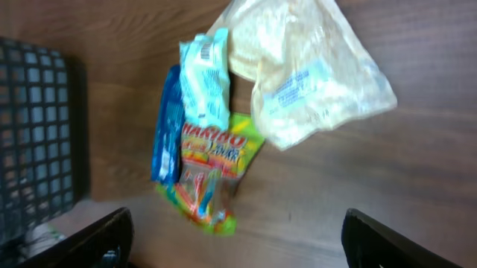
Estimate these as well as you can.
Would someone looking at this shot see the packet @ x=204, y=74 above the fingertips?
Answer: Yes.
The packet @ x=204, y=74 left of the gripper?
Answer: yes
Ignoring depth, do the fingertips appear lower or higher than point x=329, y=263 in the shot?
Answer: In the shot, the fingertips appear higher than point x=329, y=263.
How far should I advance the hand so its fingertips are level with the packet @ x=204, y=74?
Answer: Estimated 0.236 m.
